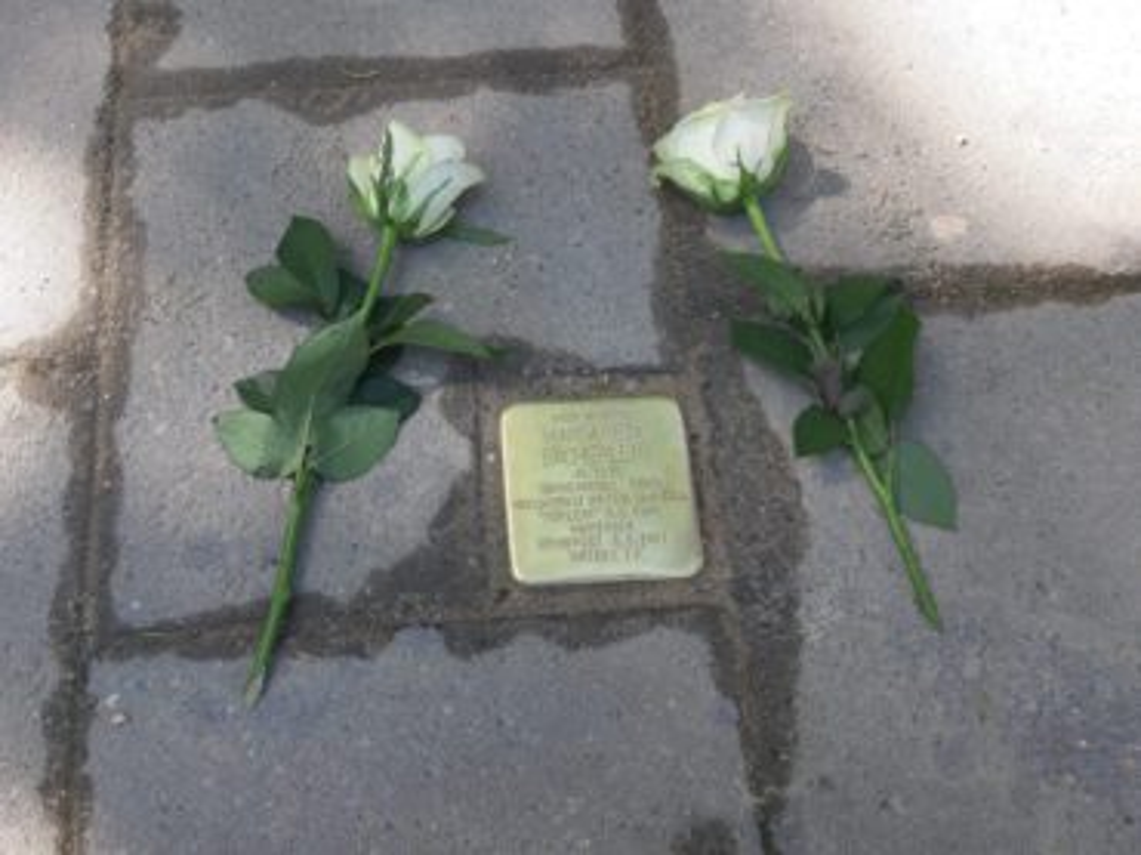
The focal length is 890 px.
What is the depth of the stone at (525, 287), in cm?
51.1
